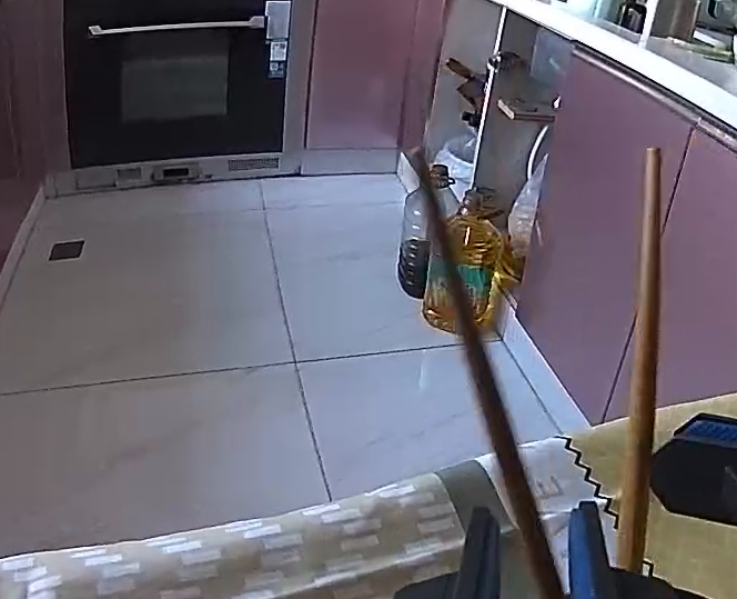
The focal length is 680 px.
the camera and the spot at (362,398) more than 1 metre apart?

yes

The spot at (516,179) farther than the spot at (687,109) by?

~0.74 metres

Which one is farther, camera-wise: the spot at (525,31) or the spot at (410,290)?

the spot at (410,290)

